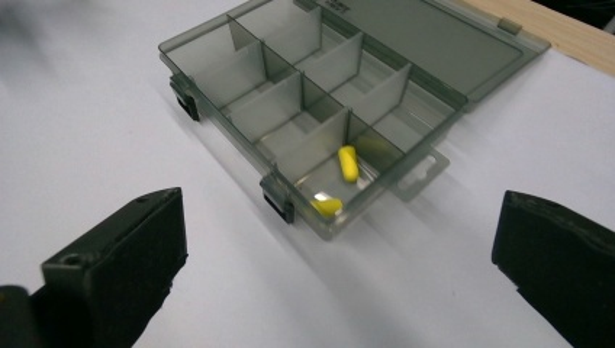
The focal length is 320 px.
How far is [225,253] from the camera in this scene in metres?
0.202

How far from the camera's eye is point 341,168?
22.1cm

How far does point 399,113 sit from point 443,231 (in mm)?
100

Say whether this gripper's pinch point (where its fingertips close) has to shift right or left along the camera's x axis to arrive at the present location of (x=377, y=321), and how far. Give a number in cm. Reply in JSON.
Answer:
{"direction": "right", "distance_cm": 3.1}

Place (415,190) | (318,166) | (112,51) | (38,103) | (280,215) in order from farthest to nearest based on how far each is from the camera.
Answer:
(112,51) → (38,103) → (318,166) → (280,215) → (415,190)

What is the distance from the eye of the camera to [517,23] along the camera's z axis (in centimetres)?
28.9

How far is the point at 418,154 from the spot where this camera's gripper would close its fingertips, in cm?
9.9

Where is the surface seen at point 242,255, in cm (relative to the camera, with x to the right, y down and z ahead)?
(-4.1, 5.2, 20.0)

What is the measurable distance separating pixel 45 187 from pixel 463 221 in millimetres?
300

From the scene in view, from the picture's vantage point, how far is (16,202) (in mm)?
229

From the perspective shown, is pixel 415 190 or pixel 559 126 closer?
pixel 415 190

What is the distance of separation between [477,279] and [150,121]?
26.8 centimetres

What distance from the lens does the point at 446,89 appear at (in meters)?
0.213

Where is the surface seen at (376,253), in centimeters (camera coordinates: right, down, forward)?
(4.3, 5.0, 19.8)

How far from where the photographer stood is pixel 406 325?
0.175m

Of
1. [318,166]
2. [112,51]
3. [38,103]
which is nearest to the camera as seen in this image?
[318,166]

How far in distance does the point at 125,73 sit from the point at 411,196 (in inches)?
11.00

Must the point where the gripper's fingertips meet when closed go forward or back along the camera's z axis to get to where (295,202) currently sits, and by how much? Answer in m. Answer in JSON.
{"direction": "forward", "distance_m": 0.068}

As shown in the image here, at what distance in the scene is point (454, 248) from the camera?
19.7cm

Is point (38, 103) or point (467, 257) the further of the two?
point (38, 103)

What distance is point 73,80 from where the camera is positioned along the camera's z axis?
0.295 metres

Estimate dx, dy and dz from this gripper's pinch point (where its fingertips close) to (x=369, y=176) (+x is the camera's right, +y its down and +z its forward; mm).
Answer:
(35, -5, 110)

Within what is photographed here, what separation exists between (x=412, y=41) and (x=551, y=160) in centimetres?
15.4

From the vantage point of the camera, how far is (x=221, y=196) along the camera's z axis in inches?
8.78

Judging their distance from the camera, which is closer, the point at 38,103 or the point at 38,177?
the point at 38,177

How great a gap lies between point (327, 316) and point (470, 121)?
0.602 ft

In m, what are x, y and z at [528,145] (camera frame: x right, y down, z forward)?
(0.165, -0.021, 0.234)
